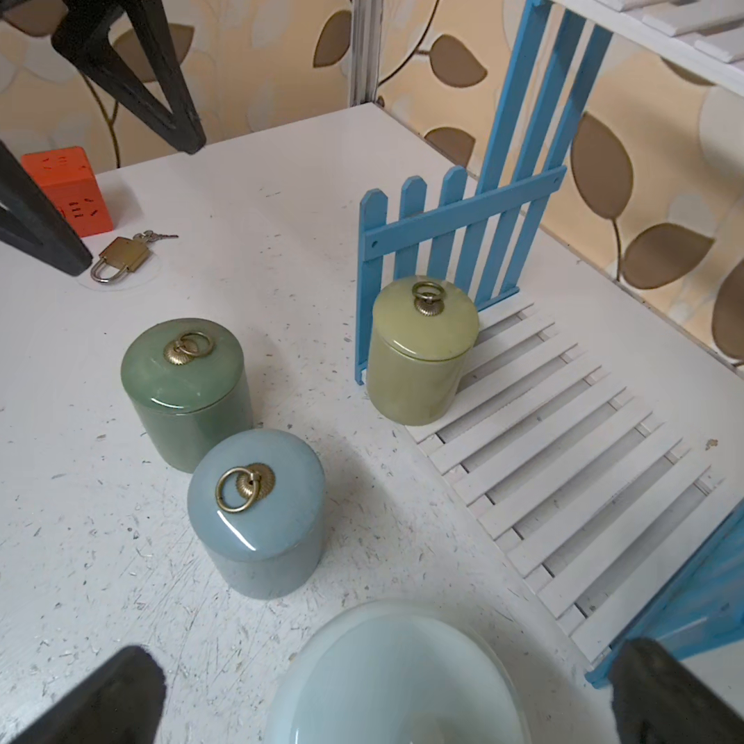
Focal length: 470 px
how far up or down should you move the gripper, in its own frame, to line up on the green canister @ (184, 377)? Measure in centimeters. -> Down: 3.3 centimeters
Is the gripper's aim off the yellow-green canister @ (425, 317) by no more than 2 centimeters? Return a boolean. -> False
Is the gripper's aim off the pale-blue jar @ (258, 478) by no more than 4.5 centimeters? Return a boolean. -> False
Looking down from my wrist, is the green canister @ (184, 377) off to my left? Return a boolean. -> True
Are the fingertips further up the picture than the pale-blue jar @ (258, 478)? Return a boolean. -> False
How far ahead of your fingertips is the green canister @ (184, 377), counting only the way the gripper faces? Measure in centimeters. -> About 22.1 centimeters
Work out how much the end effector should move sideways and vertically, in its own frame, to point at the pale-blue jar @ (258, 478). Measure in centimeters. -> Left: 7.0 centimeters and down: 6.5 centimeters
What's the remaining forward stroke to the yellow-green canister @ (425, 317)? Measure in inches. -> About 10.3 inches
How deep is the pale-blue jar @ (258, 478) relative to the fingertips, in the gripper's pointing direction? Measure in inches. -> About 6.2 inches
